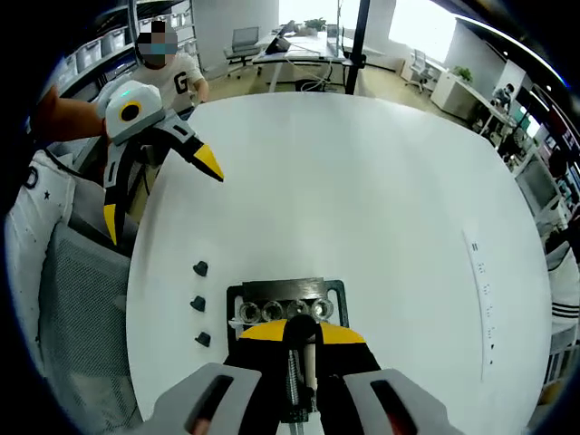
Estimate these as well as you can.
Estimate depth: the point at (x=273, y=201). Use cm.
27.0 centimetres.
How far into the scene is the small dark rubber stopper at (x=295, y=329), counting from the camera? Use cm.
10.5 centimetres.
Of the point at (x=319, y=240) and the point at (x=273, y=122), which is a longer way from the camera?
The point at (x=273, y=122).
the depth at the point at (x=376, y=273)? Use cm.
22.8 centimetres.
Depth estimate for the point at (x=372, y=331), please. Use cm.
19.5 centimetres.
